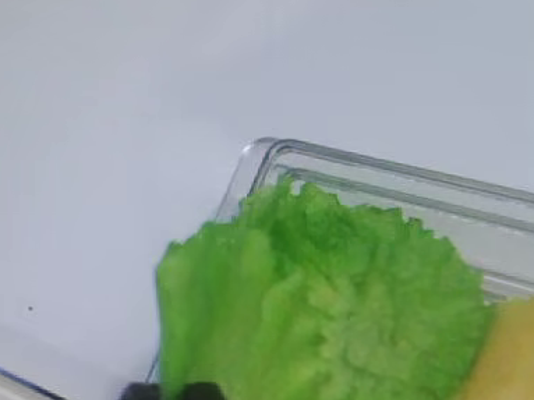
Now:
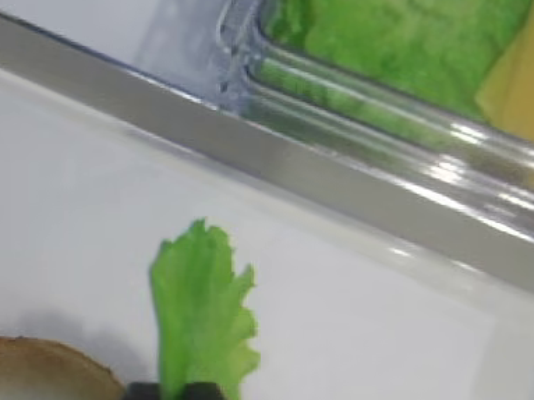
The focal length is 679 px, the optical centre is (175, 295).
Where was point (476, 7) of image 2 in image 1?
[411, 360]
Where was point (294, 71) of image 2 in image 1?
out of view
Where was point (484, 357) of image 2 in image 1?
out of view
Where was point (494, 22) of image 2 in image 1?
[434, 373]
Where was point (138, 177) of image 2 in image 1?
out of view
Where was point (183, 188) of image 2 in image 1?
out of view
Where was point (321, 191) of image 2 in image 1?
out of view
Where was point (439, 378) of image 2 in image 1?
out of view
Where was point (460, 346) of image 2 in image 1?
out of view
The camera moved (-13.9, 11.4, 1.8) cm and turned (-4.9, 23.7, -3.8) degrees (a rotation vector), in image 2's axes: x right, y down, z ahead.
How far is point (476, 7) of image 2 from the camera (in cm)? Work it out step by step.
Match in image 1: (411, 360)
Lens distortion: small
With the camera's turn undone = (411, 360) rotated by (4.9, -23.7, 3.8) degrees = (118, 305)
Disparity in x = 118 - 476 = -358 px
Pixels from centre = 118 - 175 = -57 px
Depth = (focal length · move right - pixels from centre · move ahead) / disparity = (679 · (-13.9) - (-57) · 1.8) / (-358) = (-9438.1 - (-102.6)) / (-358) = -9335.5 / (-358) = 26.1 cm
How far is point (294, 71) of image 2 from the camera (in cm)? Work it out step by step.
Match in image 1: out of view, so can't triangulate
Estimated depth ≈ 22.2 cm
